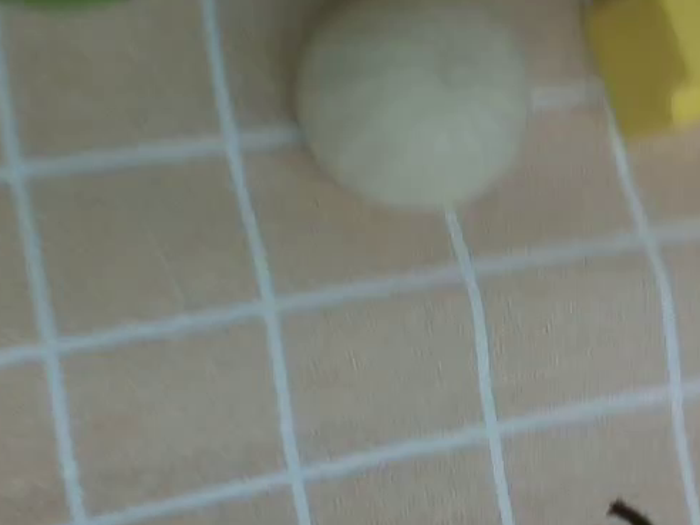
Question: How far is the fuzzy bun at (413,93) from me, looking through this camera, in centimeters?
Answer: 26.6 cm.

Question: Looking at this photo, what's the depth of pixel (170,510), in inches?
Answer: 10.6 in.

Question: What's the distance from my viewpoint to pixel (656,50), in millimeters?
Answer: 291 mm.

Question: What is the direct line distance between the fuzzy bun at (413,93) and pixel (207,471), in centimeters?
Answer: 9.1 cm.

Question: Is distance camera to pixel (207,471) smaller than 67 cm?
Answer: Yes.

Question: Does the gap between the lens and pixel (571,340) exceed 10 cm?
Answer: Yes.

